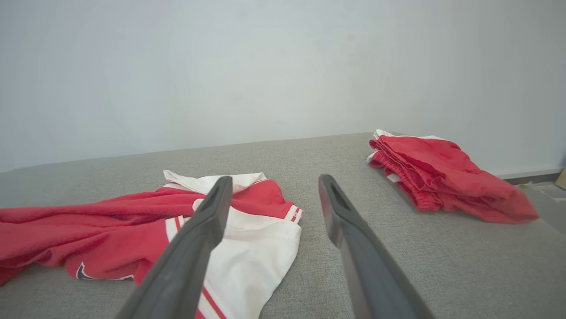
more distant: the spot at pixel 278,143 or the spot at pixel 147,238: the spot at pixel 278,143
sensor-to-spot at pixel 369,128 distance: 658 millimeters
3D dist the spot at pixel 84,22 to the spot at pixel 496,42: 1069 millimeters
